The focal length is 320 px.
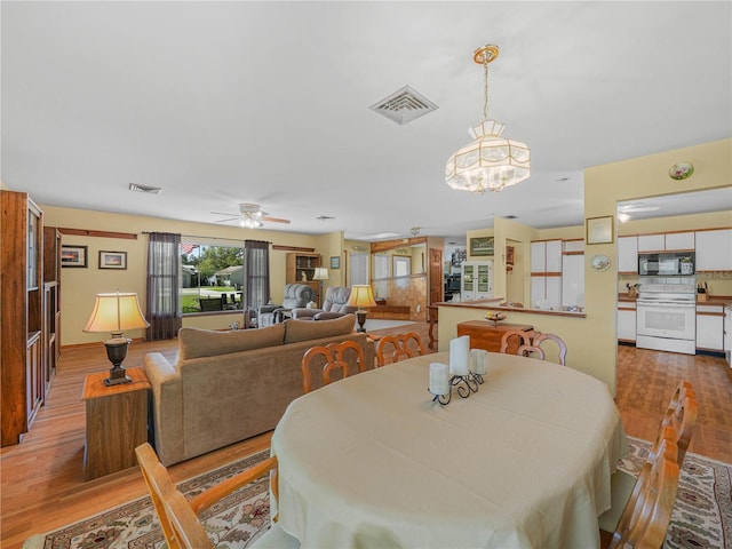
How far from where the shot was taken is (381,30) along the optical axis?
1508mm

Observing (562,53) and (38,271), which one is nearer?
(562,53)

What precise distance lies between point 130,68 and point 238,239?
20.1ft

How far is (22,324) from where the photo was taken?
2533 millimetres

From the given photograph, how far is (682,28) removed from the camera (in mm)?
1510

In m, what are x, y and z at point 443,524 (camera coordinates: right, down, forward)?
(0.19, 0.60, 0.78)

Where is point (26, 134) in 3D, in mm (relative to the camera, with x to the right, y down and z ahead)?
(-2732, -1129, 2613)

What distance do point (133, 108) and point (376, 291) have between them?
349 inches

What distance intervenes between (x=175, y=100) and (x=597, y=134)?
10.4 ft

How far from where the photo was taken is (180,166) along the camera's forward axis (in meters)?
3.42

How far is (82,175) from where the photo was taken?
3.72 m

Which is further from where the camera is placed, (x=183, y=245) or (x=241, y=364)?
(x=183, y=245)

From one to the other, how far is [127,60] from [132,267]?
19.0 ft

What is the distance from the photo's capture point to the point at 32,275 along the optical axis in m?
3.02

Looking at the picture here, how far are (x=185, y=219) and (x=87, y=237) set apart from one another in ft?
5.35

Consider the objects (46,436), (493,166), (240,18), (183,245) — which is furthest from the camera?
(183,245)

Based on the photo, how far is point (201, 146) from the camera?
9.55 feet

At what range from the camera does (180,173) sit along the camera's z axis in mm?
3641

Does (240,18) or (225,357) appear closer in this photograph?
(240,18)

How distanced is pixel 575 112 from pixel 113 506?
12.6ft

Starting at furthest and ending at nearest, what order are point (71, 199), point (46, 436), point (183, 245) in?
point (183, 245) > point (71, 199) > point (46, 436)

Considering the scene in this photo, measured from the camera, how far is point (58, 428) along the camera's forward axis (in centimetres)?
277

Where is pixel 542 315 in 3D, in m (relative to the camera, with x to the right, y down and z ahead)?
(2.07, 0.48, 3.80)
